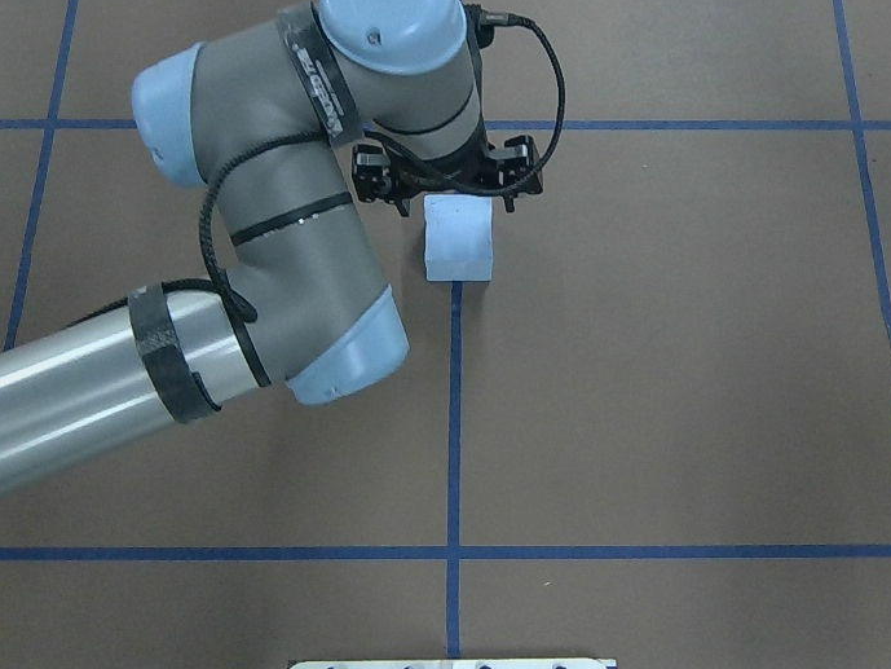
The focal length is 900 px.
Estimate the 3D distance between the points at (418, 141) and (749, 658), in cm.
50.0
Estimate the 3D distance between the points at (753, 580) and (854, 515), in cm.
10.4
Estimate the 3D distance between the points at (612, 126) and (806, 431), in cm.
33.7
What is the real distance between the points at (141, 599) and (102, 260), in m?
0.304
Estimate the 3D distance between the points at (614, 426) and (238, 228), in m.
0.418
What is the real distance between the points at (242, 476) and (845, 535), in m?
0.516
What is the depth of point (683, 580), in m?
0.753
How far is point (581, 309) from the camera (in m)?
0.831
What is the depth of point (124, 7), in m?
0.941
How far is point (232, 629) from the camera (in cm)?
73.6
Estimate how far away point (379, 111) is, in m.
0.535
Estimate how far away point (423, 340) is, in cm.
82.0
